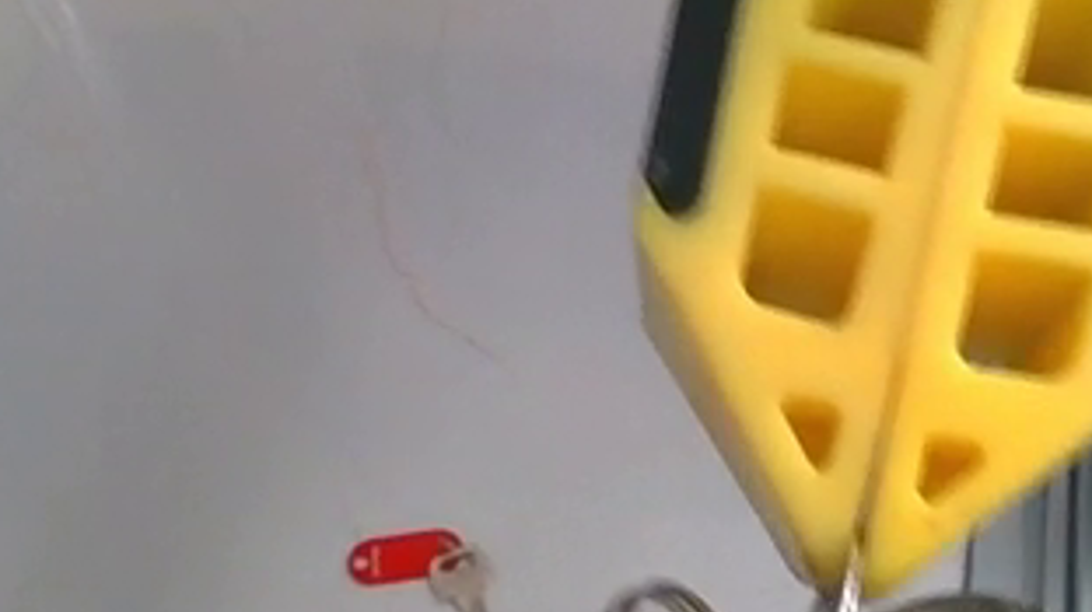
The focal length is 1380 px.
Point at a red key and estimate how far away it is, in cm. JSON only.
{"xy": [400, 557], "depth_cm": 58.3}
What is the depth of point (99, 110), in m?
0.80
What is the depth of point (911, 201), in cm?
11.7
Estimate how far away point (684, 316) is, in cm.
12.1
